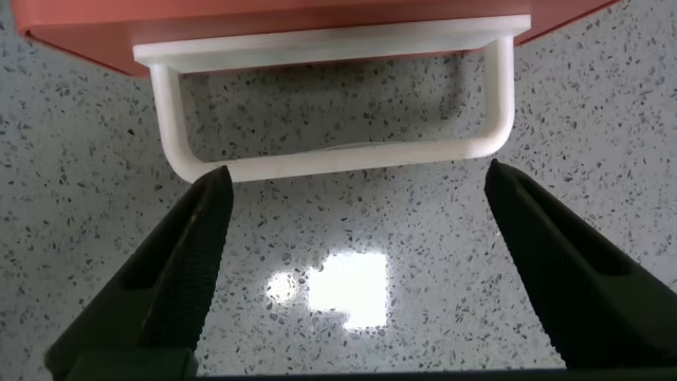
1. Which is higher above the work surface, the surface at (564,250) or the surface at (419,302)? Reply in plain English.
The surface at (564,250) is higher.
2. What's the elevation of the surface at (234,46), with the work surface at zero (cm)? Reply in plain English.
Its height is 5.8 cm.
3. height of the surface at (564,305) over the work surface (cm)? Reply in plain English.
It's 11.6 cm up.
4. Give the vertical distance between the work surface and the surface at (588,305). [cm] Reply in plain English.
Its height is 12.4 cm.
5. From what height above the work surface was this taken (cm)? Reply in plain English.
The camera is at 18.7 cm.
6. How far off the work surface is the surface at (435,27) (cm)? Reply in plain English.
Its height is 5.9 cm.
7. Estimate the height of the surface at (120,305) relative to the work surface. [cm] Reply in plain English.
Its height is 12.0 cm.
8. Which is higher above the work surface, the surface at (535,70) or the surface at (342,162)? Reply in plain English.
The surface at (342,162) is higher.
